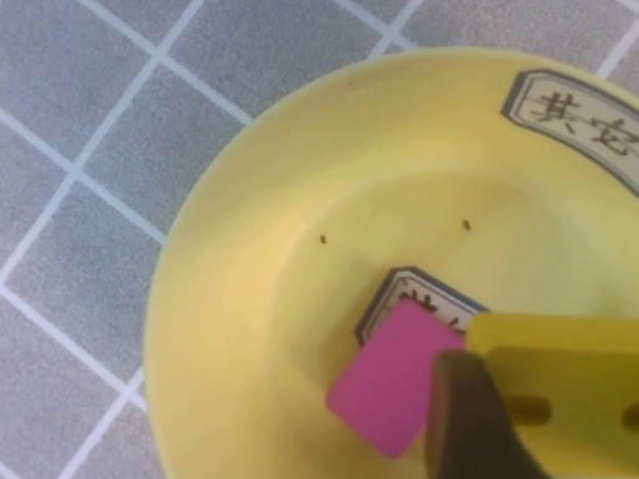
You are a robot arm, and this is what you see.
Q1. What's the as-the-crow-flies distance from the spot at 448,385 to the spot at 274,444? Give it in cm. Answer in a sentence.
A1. I get 8.8 centimeters.

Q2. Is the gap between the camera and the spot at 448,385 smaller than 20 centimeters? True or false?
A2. True

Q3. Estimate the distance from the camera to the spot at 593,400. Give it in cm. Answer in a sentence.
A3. I'd estimate 11.4 centimeters.

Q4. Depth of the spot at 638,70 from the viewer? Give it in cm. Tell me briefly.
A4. 18.4 centimeters from the camera.

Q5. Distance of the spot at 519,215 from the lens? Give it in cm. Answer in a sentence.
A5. The spot at 519,215 sits about 18.5 centimeters away.

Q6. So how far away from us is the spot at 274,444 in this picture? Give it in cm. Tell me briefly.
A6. 18.0 centimeters.

